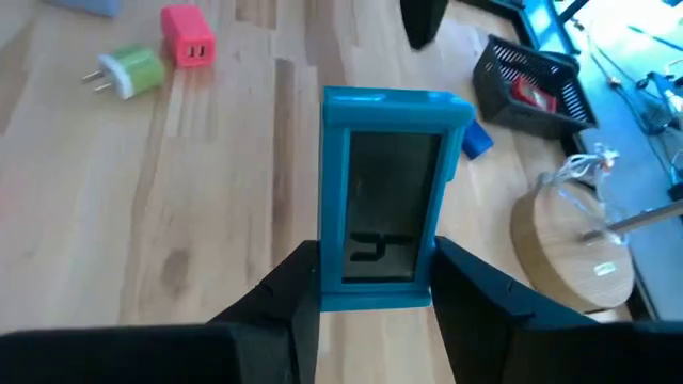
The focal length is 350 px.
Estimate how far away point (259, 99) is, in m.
0.33
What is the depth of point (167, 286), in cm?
23.0
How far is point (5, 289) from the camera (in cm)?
19.9
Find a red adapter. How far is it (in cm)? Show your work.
Pixel: (188, 35)
Opposite edges: (164, 39), (212, 32)
Apparent size = √((212 − 164)² + (39 − 32)²) = 49 px
Physical size ≈ 4.3 cm
Depth = focal length × physical size / apparent size = 350 × 4.3 / 49 = 30.7 cm
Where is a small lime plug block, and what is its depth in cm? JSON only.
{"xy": [131, 70], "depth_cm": 25.8}
